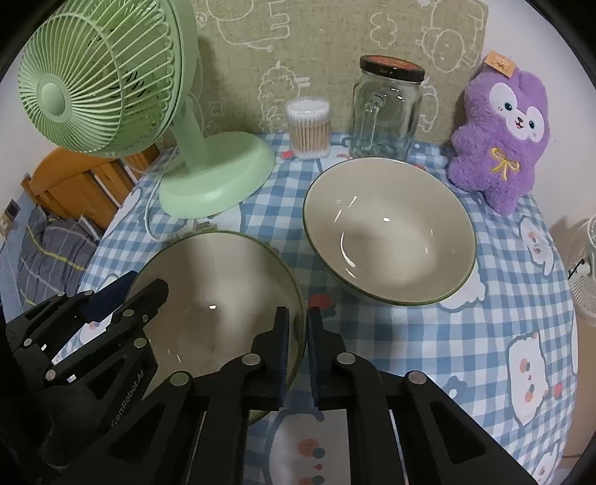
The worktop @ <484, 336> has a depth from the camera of fifteen centimetres.
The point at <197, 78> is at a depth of twenty-five centimetres.
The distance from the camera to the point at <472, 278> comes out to eighteen centimetres.
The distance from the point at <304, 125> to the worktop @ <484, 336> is twenty-nine centimetres.
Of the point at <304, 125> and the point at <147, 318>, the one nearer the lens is the point at <147, 318>.
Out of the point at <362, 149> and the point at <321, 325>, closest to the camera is the point at <321, 325>.
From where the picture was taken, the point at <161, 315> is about fourteen centimetres away.
